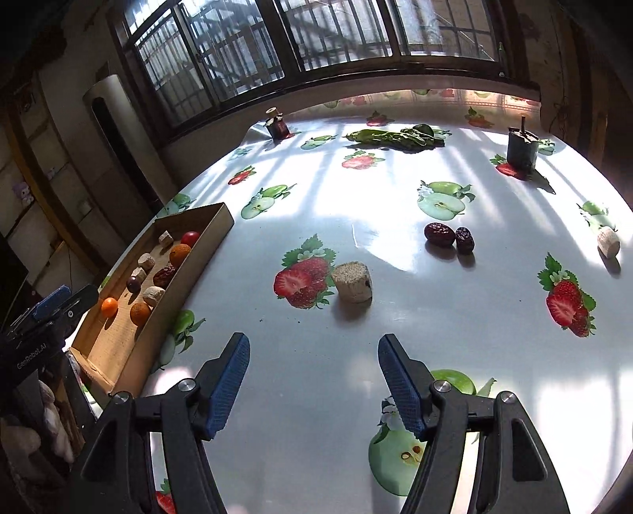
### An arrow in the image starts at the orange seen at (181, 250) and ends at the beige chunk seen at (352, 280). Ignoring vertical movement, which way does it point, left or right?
Right

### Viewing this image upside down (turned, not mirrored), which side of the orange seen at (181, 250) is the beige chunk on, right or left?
Left

